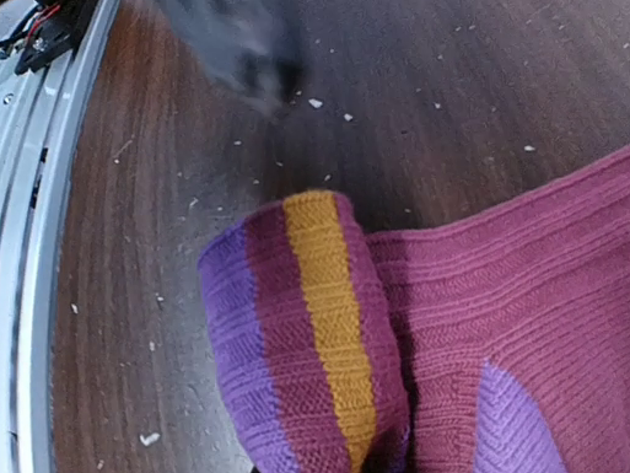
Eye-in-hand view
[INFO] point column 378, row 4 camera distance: 16 centimeters.
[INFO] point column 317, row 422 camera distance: 7 centimeters.
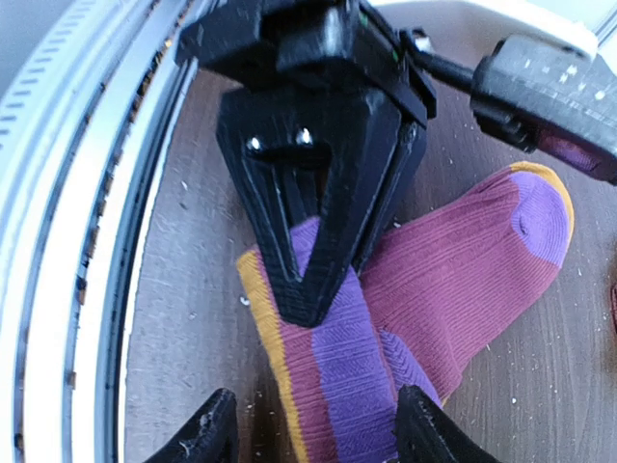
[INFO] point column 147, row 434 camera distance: 11 centimeters.
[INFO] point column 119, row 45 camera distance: 18 centimeters.
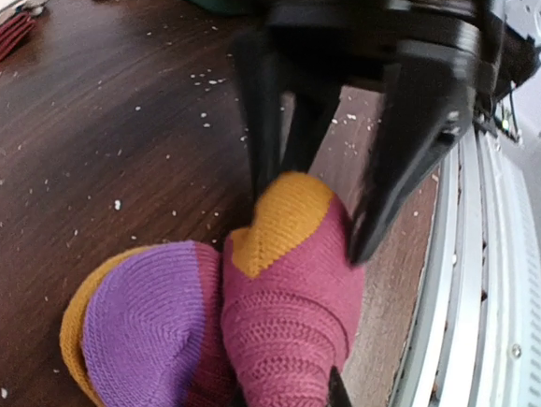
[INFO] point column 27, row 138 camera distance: 14 centimeters.
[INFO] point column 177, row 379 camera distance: 8 centimeters.
